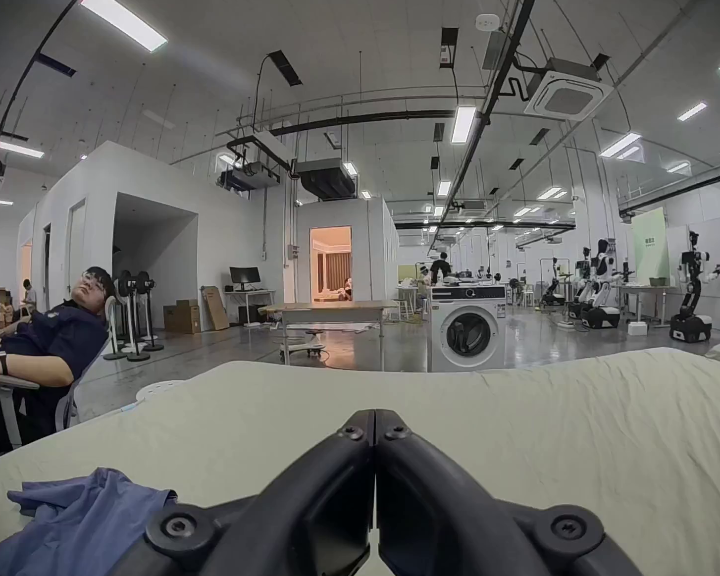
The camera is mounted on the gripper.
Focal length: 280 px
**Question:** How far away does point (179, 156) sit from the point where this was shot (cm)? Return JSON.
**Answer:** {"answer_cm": 712.0}

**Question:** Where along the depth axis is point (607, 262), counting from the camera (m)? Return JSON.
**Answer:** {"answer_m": 3.449}

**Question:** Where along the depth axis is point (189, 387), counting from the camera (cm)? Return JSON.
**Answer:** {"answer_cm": 73.4}

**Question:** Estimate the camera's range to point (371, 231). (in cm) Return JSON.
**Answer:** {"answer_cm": 695.3}

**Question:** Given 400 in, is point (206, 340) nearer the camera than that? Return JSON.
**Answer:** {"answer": true}

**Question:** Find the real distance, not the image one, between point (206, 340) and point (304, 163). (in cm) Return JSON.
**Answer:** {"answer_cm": 408.4}

